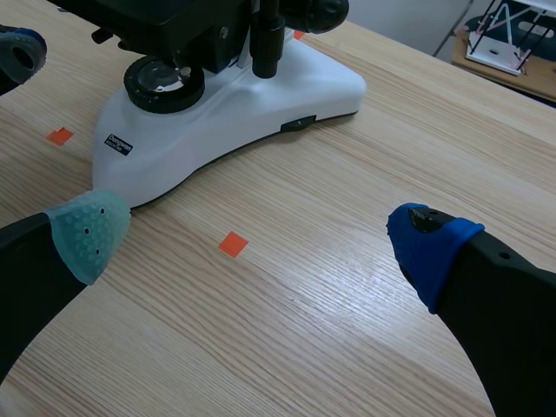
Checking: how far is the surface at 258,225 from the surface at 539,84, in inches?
43.2 inches.
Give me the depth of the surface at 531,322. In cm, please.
6.5 centimetres.
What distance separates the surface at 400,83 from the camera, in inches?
17.1 inches.
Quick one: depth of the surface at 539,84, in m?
0.987 metres.
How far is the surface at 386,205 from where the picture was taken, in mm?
338 millimetres.
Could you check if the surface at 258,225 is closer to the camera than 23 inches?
Yes.
